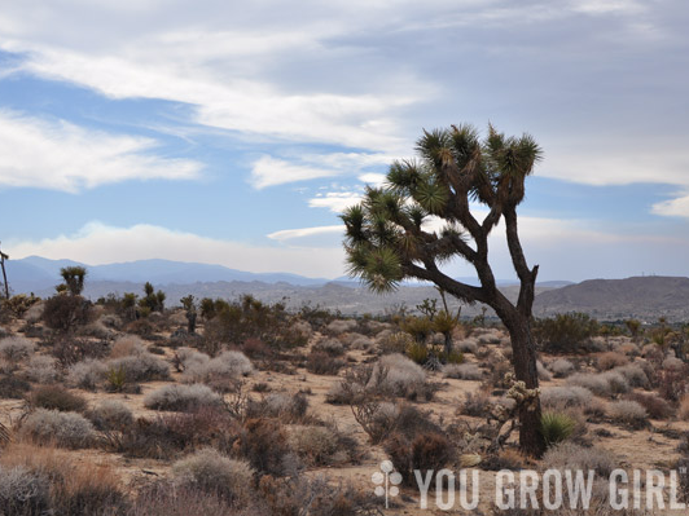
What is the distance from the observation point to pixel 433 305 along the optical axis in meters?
29.3

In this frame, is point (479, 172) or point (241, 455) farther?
point (479, 172)

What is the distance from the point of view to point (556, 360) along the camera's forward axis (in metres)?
23.8

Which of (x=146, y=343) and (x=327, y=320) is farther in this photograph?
(x=327, y=320)

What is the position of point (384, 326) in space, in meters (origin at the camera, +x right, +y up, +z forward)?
(2.47, -4.29, 35.55)

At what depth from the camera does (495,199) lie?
10.3m

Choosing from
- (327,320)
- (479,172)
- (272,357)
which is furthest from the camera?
(327,320)

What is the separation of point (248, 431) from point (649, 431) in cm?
1018

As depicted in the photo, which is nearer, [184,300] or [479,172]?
[479,172]

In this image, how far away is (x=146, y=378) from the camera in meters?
15.6

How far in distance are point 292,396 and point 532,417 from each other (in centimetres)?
545

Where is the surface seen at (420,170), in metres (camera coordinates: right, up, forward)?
(1.52, 1.76, 11.40)

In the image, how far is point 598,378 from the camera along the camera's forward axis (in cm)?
1745

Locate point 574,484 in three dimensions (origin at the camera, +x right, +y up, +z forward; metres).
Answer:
(3.00, -2.96, 7.41)

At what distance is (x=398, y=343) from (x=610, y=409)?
10.1 m

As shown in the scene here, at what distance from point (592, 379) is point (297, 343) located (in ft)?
37.5

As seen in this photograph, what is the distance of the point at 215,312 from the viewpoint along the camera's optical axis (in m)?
29.9

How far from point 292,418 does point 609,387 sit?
35.9ft

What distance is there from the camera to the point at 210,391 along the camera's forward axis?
12043mm

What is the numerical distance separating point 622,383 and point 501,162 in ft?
35.4

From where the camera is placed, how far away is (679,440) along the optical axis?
12.4m

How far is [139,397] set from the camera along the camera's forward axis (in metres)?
13.1

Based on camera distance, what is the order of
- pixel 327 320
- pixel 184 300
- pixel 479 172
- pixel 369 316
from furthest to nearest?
1. pixel 369 316
2. pixel 327 320
3. pixel 184 300
4. pixel 479 172
